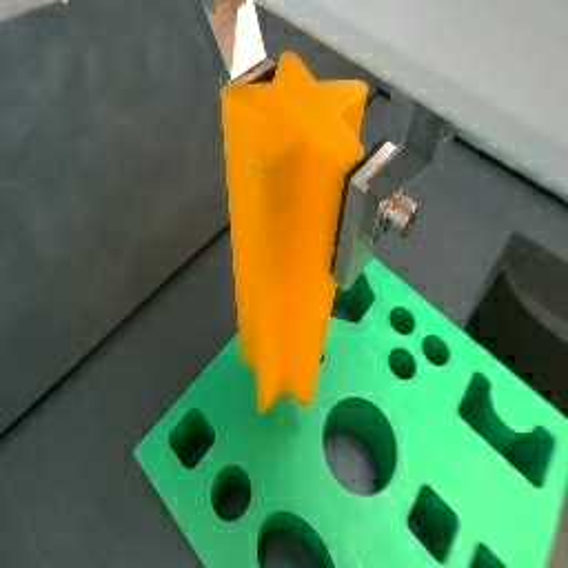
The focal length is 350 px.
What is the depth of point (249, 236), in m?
0.142
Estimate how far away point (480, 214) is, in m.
0.427
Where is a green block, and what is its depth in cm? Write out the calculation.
Location: (471, 464)
Endpoints: (167, 414), (558, 414)
Apparent span = 558 - 167 = 391 px
Real span ≈ 28.5 cm
Depth = focal length × real span / apparent span = 350 × 28.5 / 391 = 25.5 cm
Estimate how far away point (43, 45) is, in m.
0.286
